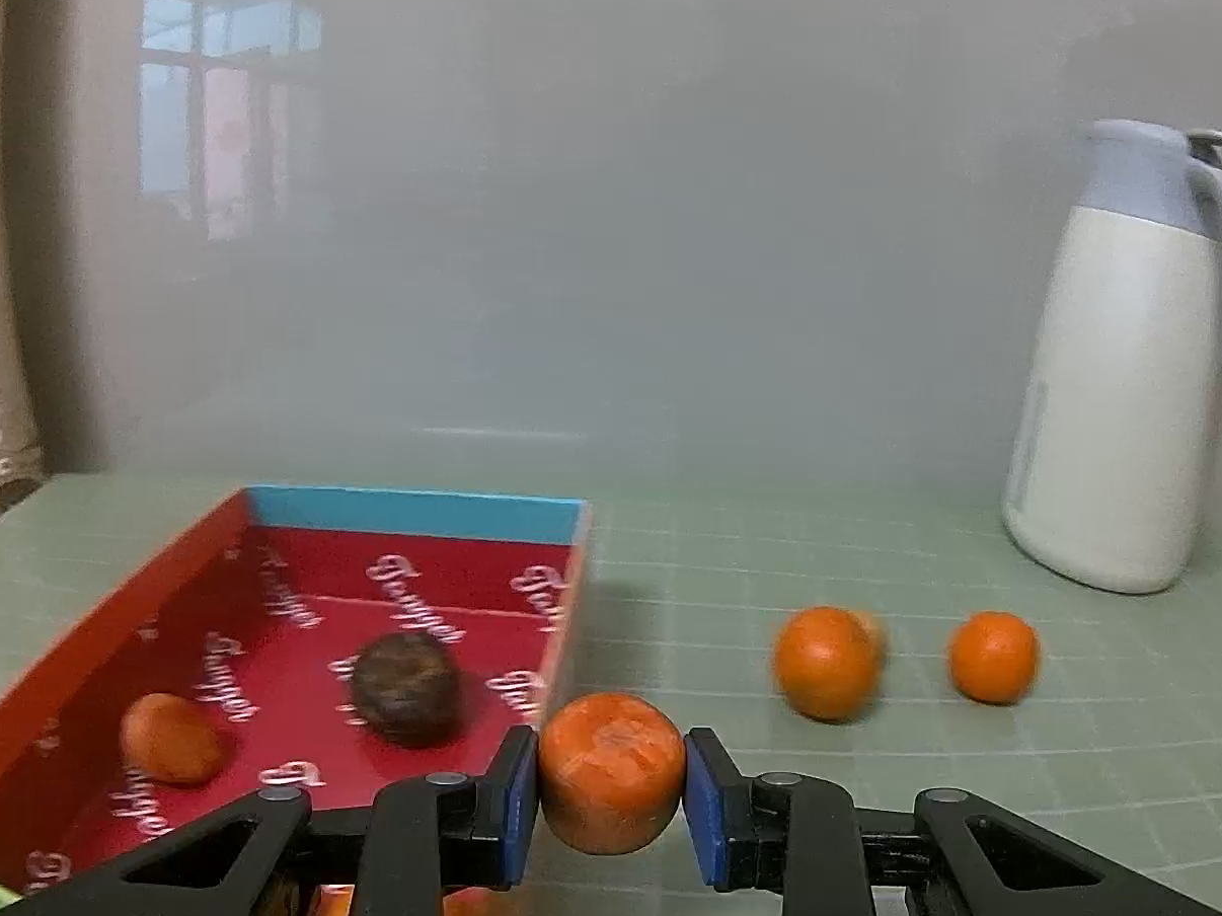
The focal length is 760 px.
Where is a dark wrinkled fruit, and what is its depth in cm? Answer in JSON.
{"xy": [407, 680], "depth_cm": 25.3}
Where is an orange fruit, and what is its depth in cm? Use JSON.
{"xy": [829, 653], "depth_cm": 26.2}
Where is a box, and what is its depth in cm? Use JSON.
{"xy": [249, 616], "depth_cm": 32.2}
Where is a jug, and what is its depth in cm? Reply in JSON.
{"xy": [1156, 292], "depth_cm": 29.4}
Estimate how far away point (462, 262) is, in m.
0.455
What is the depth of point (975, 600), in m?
0.359
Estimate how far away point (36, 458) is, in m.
0.503
